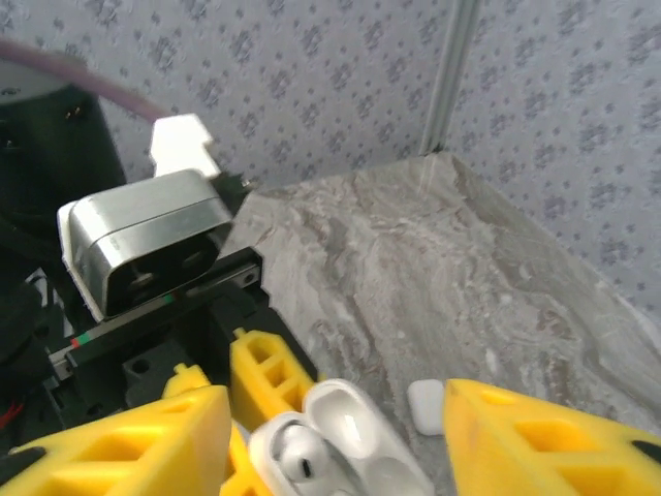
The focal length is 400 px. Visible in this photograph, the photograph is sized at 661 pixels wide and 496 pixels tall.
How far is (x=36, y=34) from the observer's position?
49.7cm

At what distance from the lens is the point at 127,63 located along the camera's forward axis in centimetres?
55.8

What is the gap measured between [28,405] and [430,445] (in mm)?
413

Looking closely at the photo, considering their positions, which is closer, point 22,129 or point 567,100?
point 22,129

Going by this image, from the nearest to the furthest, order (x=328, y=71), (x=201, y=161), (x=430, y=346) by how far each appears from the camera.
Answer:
(x=201, y=161), (x=430, y=346), (x=328, y=71)

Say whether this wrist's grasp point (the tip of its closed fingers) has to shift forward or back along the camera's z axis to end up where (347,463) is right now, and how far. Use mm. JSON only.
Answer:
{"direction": "forward", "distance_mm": 37}

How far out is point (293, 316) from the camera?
0.530 meters

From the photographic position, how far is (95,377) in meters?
0.146

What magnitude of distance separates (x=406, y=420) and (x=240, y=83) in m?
0.547

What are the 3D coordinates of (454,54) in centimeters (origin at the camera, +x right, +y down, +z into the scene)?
(23.4, -37.0, 76.7)

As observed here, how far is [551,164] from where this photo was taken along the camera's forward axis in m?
0.664

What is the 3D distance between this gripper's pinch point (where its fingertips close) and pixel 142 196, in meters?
0.077

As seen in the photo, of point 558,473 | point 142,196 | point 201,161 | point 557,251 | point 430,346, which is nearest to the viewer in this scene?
point 558,473

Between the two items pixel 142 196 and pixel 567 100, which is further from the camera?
pixel 567 100

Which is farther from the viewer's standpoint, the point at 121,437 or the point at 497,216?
the point at 497,216

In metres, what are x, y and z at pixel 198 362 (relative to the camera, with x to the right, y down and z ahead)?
(-0.061, 0.052, 0.183)

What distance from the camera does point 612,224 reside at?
59.4 cm

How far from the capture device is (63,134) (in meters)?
0.167

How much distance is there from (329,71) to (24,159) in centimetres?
61.2

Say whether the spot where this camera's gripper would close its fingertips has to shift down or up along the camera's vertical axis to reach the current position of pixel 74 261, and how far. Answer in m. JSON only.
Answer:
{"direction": "up", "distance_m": 0.031}

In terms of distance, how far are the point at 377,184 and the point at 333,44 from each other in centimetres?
25.1

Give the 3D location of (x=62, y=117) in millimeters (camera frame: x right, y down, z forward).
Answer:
(-110, -53, 163)

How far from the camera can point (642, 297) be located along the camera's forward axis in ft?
1.907

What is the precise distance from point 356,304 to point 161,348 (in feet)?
1.351

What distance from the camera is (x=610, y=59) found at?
54.1 centimetres

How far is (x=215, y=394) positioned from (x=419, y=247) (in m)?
0.578

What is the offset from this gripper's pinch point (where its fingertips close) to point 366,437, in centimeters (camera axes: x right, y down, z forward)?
(1.0, 2.8, 4.0)
